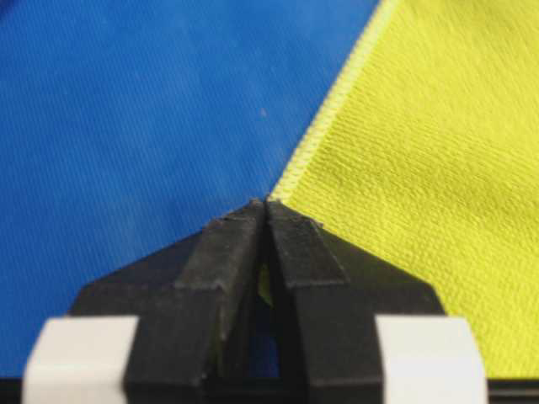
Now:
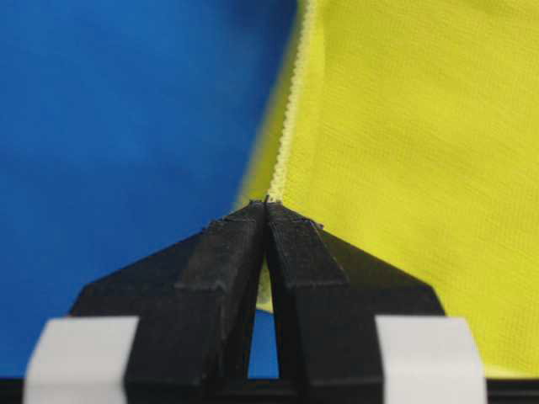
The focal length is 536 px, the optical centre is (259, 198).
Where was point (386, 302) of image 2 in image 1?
on the gripper
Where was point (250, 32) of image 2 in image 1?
out of view
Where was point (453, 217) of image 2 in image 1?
out of view
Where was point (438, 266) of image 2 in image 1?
out of view
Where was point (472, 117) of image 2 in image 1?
out of view
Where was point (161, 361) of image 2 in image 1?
on the gripper
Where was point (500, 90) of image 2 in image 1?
out of view
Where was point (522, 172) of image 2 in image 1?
out of view
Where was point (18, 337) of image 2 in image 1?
hidden
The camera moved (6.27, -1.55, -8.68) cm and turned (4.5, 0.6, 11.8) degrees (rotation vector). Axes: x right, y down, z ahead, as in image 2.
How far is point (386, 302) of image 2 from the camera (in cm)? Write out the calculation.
Same point in image 1: it moves with the camera, so can't triangulate
Depth: about 7.5 cm
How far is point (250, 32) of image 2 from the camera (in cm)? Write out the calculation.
Same point in image 1: out of view, so can't triangulate
Depth: about 22.6 cm
